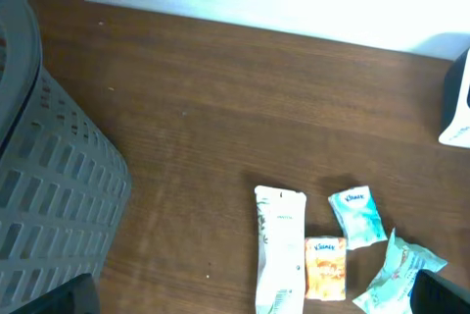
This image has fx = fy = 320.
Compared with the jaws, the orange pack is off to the right.
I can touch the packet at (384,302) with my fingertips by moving 14.9 cm right, 22.2 cm down and 19.7 cm forward.
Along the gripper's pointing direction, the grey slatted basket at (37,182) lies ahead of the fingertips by 14.7 cm.
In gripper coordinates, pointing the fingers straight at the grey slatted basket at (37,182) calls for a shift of 17.0 cm left and 3.9 cm down.
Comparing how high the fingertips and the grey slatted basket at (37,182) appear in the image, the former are lower.
